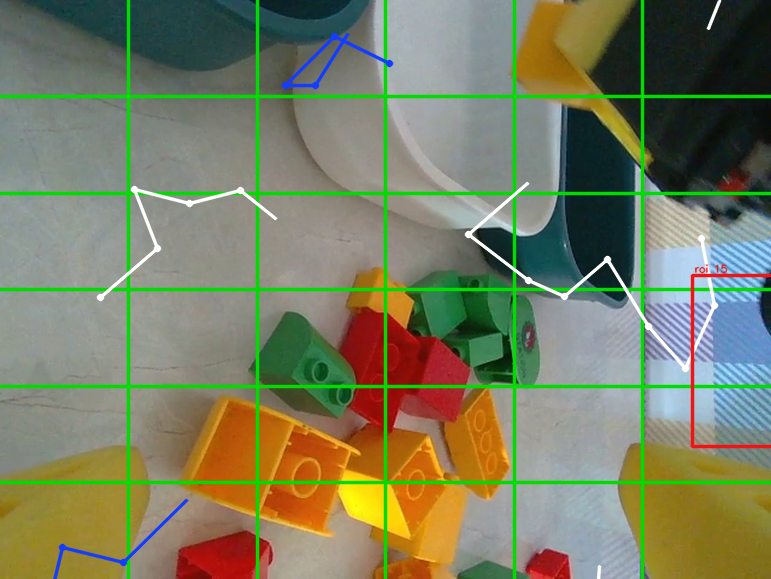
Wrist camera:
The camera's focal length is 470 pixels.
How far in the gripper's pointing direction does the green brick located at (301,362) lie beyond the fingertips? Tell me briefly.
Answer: 8.1 centimetres more.
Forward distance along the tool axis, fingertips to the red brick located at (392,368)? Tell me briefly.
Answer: 11.9 centimetres in the pointing direction.
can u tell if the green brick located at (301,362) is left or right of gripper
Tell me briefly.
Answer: From what I can see, left.
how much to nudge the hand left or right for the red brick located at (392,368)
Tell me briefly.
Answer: Best guess: 0.6 centimetres to the right.
